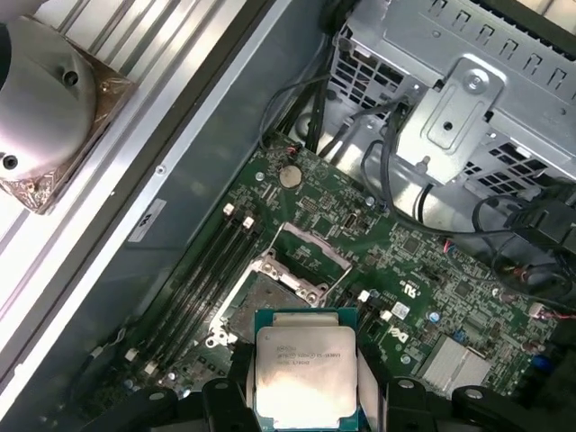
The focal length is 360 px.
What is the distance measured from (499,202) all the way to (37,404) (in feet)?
1.30

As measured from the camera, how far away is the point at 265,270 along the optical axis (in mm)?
309

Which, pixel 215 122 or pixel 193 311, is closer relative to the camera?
pixel 215 122

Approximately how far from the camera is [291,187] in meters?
0.32

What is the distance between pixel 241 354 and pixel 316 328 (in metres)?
0.04

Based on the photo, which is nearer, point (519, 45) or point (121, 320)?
point (519, 45)

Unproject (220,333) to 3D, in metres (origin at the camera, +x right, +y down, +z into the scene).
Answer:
(-0.056, 0.097, 0.306)

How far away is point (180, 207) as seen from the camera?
0.24m

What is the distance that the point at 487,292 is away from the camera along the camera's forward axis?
0.31 m

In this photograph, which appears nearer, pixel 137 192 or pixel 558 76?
pixel 137 192

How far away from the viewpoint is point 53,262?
343 mm

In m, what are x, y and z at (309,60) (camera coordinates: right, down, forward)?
(0.021, -0.142, 0.317)

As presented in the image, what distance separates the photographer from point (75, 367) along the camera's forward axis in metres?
0.25

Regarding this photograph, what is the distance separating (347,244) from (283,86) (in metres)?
0.14

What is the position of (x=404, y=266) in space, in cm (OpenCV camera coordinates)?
(10.4, 4.1, 31.3)

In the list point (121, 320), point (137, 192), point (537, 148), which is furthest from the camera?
point (121, 320)

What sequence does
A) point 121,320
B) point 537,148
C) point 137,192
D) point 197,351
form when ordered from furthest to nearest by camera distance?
point 197,351, point 121,320, point 537,148, point 137,192

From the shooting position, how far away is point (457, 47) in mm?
243

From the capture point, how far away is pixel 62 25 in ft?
1.18

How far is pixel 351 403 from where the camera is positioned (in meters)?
0.15

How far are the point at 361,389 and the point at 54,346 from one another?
0.15m

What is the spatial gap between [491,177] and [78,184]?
38.2cm

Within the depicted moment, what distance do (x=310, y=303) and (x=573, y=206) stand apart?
0.20 meters
